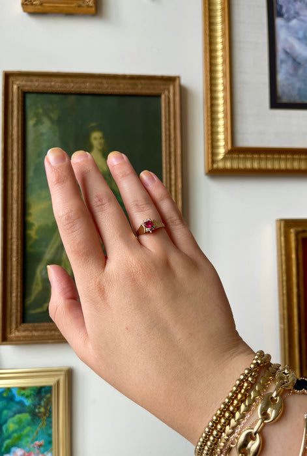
Q1. Quick one: depth of the ruby ring @ (148, 227)?
A. 24.1 cm
B. 36.0 cm
A1. B

Q2. What's the range from the camera to the spot at (118, 250)?
A. 18.8 cm
B. 10.0 cm
C. 35.4 cm
A2. C

Q3. please estimate depth for the spot at (255, 386)
A. 199.9 cm
B. 108.8 cm
C. 59.2 cm
D. 32.2 cm
A3. D

Q4. What is the true 3D distance from the ruby ring @ (148, 227) to the spot at (118, 250)?
A. 2.6 cm
B. 1.2 cm
A4. A

Q5. Is the spot at (271, 378) nearer than 20 cm to the camera or not?
A. Yes
B. No
A5. B

